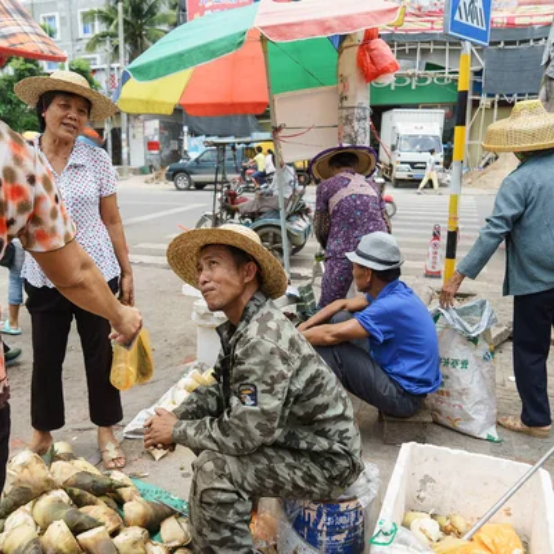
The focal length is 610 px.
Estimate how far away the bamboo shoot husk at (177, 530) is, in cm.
233.8
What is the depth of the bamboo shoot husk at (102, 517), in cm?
231.1
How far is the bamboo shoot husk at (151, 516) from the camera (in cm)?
240.8
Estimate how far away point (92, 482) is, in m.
2.537
